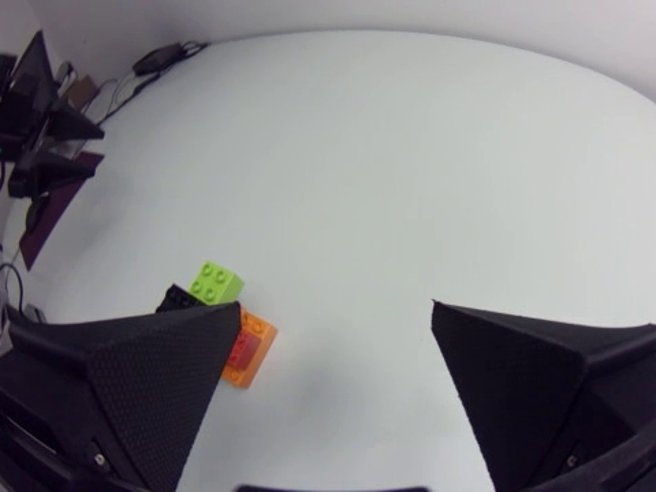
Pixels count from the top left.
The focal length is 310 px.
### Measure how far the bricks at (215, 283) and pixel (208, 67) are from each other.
The distance is about 742mm.

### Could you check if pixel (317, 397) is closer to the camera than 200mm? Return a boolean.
False

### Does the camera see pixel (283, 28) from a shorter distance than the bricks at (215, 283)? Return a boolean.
False

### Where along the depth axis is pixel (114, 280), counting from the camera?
366mm, roughly.

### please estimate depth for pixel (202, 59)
The depth is 772mm.

